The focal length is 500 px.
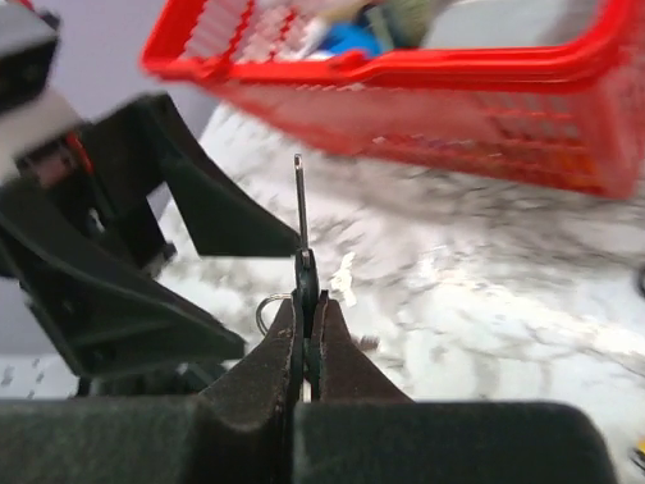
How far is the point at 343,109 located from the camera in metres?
0.421

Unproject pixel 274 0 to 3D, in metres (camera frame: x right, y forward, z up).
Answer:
(-0.048, 0.498, 0.239)

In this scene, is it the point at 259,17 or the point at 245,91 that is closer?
the point at 245,91

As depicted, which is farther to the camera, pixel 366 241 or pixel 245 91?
pixel 366 241

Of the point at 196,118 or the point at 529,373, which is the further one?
the point at 196,118

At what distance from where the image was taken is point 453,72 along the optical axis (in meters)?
0.247

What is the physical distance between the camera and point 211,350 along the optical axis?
22.6 cm

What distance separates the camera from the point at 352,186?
60.1 cm

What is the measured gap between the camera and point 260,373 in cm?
9.1

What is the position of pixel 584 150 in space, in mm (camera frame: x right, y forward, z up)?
(169, 319, 59)

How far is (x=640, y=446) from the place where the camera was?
1.045ft

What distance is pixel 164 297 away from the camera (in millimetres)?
218

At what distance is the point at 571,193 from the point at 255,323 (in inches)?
15.15

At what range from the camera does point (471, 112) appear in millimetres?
324

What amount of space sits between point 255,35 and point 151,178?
344 millimetres

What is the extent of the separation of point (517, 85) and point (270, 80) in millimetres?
191

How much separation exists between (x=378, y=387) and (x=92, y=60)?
2.631 feet

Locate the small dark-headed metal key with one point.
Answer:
(301, 209)
